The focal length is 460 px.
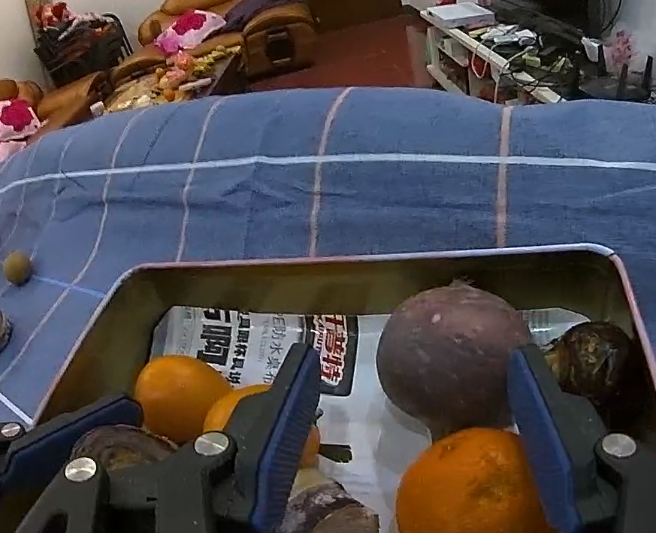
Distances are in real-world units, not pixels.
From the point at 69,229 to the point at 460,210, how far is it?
297 mm

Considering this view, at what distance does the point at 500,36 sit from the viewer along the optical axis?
4.661ft

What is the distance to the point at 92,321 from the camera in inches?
6.80

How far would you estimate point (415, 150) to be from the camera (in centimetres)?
20.0

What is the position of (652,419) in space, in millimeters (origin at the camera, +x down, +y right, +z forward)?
(41, 80, 92)

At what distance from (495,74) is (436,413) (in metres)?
1.51

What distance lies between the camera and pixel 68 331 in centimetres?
24.9

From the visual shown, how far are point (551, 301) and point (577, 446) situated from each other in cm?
9.7

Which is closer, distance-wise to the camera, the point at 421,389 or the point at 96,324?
the point at 421,389

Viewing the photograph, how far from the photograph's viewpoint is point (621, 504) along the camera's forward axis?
0.06 m

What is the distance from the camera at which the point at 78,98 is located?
2.83 metres

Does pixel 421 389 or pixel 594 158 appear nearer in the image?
pixel 421 389

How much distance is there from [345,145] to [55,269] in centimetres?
24.2

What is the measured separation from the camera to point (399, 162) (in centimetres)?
20.3

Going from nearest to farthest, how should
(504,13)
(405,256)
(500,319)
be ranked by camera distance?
1. (500,319)
2. (405,256)
3. (504,13)

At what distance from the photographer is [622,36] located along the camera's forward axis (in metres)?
1.00

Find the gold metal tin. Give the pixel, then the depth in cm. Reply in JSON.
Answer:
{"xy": [647, 358], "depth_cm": 9.8}

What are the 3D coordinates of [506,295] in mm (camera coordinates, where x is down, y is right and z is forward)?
(11, 65, 161)
